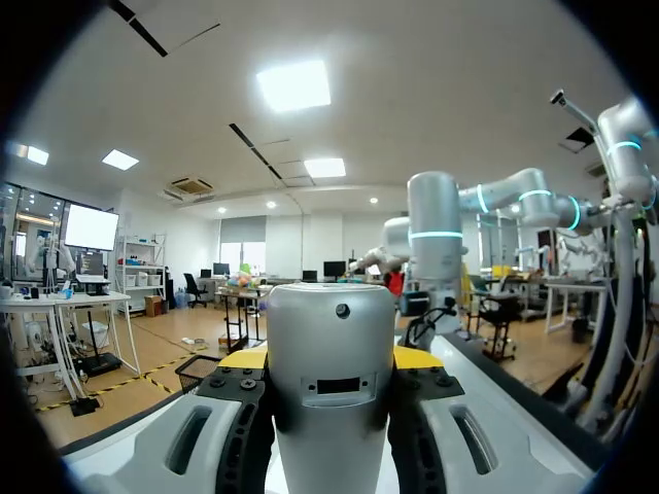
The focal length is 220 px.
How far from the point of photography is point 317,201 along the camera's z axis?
4.637 metres

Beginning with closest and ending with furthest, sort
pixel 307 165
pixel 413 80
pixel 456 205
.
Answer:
1. pixel 456 205
2. pixel 413 80
3. pixel 307 165

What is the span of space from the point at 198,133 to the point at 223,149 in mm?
536

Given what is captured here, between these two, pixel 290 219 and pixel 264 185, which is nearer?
pixel 264 185

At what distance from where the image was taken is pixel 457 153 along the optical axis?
8.565ft

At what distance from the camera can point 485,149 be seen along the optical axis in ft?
7.636

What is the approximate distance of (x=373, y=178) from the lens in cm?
377.7

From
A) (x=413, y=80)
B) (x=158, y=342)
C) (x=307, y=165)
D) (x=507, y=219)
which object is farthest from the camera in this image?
(x=507, y=219)

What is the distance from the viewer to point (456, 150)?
8.303ft

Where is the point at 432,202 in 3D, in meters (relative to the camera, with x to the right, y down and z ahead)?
(0.163, -0.087, 0.329)

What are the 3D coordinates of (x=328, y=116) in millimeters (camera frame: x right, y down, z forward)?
(-62, -1528, 2066)

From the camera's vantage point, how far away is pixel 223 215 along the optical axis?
16.622 ft

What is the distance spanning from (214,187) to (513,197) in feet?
14.863

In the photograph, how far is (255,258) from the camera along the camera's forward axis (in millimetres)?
5066

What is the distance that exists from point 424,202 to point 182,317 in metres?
4.484

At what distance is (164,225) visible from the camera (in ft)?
12.640

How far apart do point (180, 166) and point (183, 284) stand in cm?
308.2

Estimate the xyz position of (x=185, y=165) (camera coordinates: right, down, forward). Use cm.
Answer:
(-233.3, -140.8, 262.4)

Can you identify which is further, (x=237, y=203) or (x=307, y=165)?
(x=237, y=203)

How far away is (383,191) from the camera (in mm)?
4215

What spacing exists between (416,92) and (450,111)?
0.505 metres

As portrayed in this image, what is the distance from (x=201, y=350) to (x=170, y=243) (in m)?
3.289

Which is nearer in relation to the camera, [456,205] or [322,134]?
[456,205]
